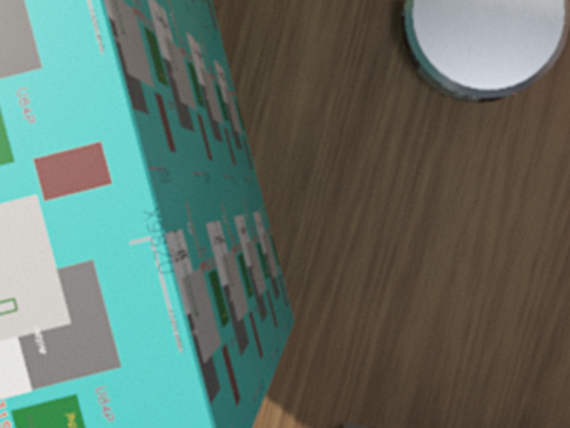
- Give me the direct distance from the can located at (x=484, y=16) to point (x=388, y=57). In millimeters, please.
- ~61 millimeters
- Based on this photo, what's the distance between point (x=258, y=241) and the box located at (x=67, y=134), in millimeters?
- ~215 millimeters
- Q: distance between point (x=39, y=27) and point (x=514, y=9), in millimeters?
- ~303 millimeters
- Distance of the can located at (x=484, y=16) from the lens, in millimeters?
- ~474 millimeters
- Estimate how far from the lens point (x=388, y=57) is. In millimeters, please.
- ~513 millimeters
